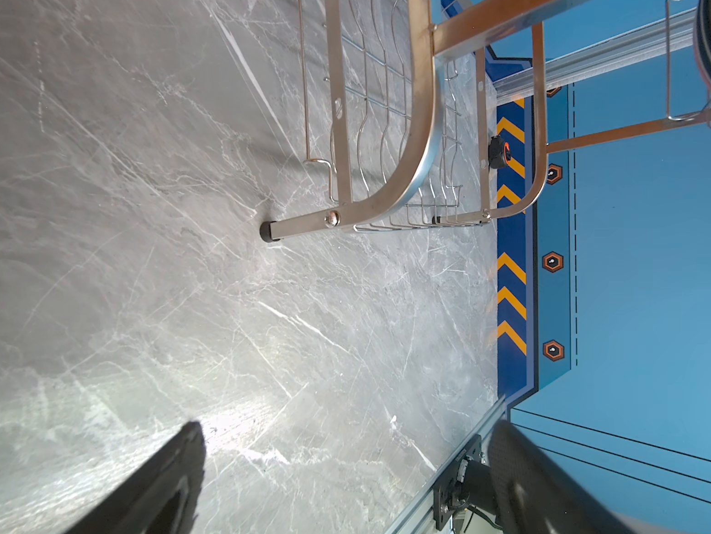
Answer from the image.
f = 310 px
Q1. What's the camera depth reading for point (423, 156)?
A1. Close to 14.8cm.

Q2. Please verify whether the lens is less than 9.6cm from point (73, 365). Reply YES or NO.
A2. NO

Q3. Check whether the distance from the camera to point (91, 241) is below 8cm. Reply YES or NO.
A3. NO

